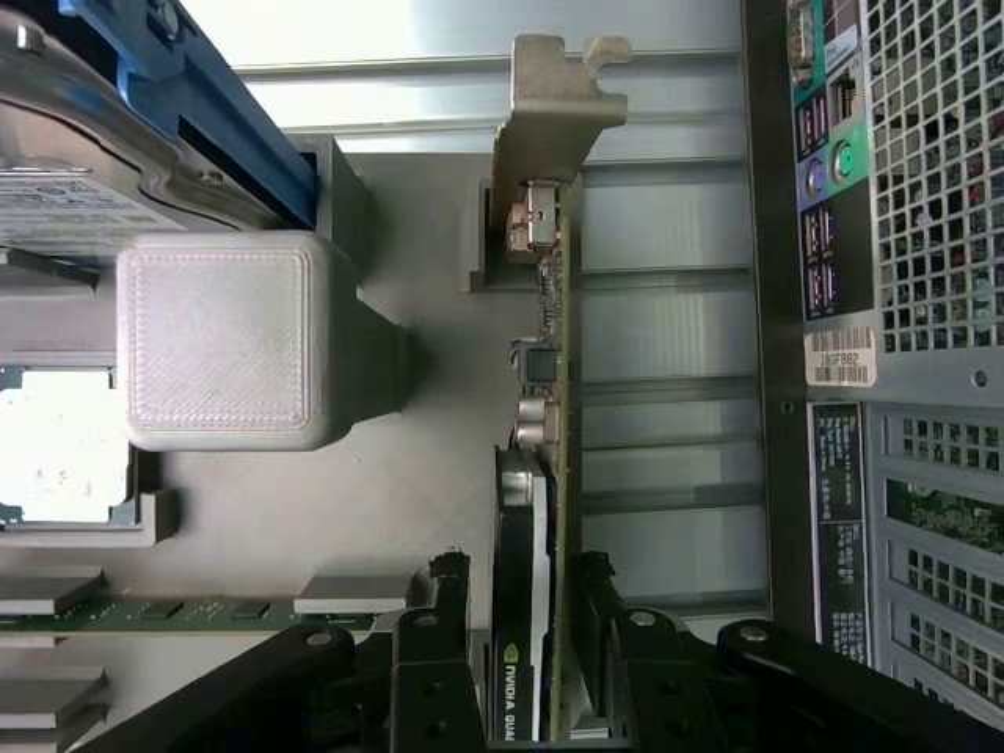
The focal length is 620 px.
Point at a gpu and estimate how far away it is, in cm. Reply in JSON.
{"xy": [531, 472], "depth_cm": 14.7}
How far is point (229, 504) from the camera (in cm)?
21.8
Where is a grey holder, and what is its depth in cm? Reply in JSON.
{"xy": [355, 593], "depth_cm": 20.0}
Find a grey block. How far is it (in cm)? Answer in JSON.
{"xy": [220, 338], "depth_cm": 7.7}
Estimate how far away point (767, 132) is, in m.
0.207
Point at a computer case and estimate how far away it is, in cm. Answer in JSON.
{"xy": [924, 236], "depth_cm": 15.0}
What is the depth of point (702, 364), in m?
0.225
